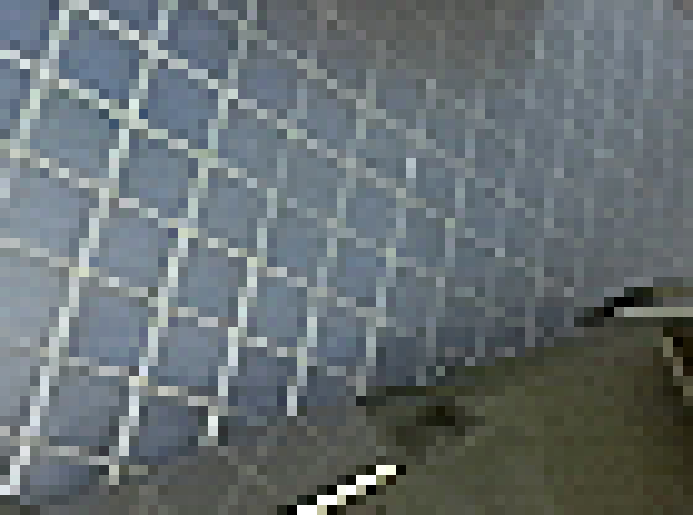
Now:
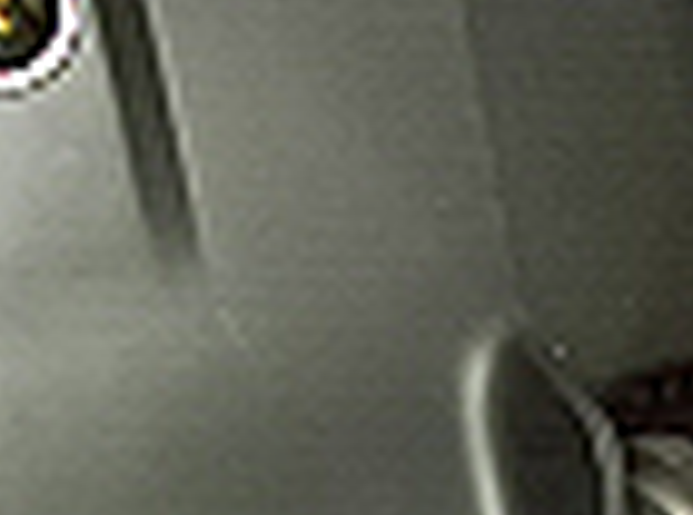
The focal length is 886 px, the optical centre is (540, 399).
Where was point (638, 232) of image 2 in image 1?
out of view
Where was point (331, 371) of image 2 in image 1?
out of view
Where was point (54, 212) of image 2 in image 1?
out of view
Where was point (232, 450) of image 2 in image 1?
out of view
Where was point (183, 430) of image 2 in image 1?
out of view
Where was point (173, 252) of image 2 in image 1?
out of view
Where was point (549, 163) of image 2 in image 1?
out of view
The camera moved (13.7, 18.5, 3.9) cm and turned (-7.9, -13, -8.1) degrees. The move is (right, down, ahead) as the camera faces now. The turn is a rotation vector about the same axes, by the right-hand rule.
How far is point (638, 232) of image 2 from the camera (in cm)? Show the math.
Match in image 1: out of view, so can't triangulate
Depth by eye ~ 45.3 cm
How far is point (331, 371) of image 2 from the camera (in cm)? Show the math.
Match in image 1: out of view, so can't triangulate
Depth by eye ~ 33.9 cm
